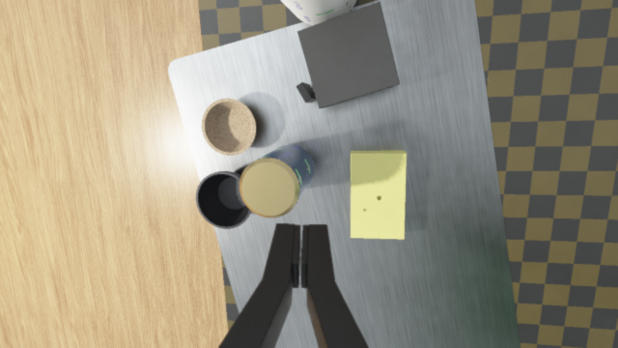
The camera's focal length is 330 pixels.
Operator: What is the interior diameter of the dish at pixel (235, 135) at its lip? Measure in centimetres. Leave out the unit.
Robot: 6.7
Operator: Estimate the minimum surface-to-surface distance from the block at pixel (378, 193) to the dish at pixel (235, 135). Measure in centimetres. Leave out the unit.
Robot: 12.7
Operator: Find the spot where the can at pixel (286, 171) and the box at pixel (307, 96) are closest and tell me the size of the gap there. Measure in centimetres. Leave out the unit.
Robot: 6.0
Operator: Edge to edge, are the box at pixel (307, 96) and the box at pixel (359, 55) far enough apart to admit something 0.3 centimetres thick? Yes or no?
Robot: Yes
